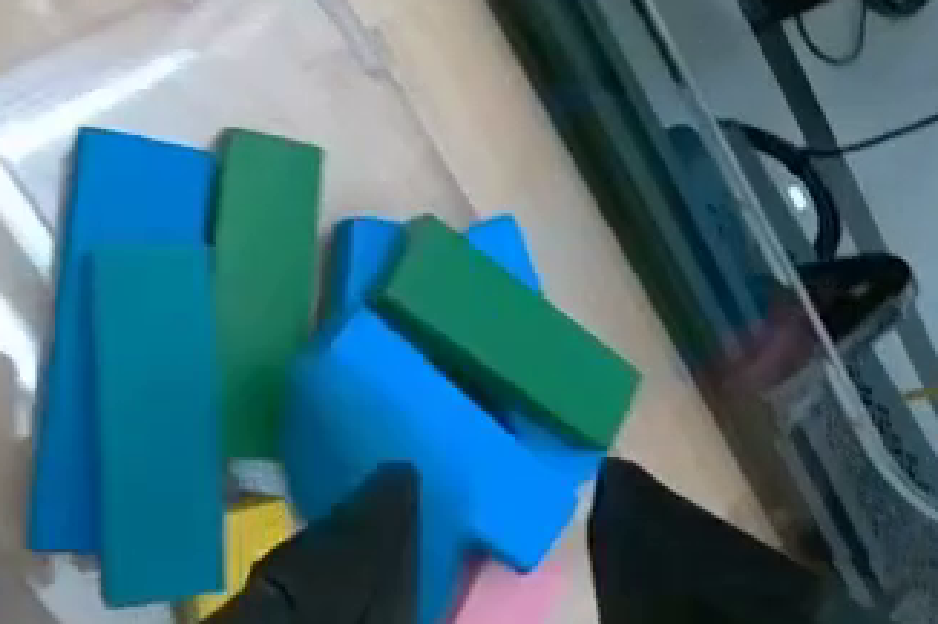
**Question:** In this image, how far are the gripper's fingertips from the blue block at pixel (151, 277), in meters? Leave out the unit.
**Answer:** 0.111

